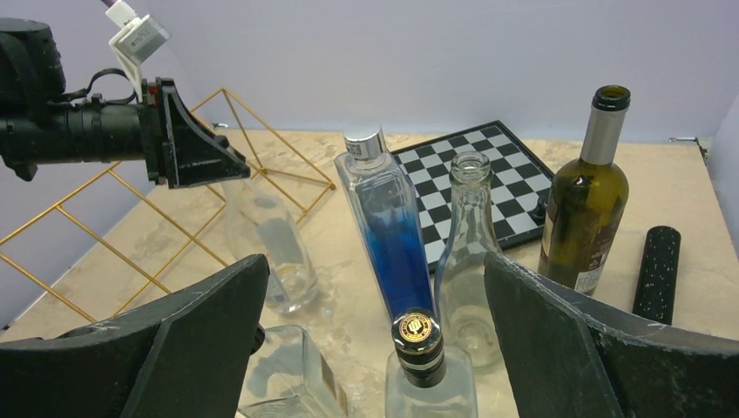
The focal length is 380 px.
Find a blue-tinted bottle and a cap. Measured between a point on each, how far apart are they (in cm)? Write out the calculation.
Blue-tinted bottle: at (378, 187), depth: about 33.3 cm
Cap: at (416, 330), depth: about 21.8 cm
Difference across the image: about 9.3 cm
Depth difference = 33.3 - 21.8 = 11.5 cm
Straight-line distance = sqrt(difference across the image^2 + depth difference^2) = sqrt(9.3^2 + 11.5^2) = 14.8 cm
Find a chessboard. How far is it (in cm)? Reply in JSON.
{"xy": [522, 174], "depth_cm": 66.6}
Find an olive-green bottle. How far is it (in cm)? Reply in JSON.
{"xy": [588, 193], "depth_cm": 37.3}
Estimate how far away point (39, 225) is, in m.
0.747
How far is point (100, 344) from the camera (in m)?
0.063
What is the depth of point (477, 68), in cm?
73.5
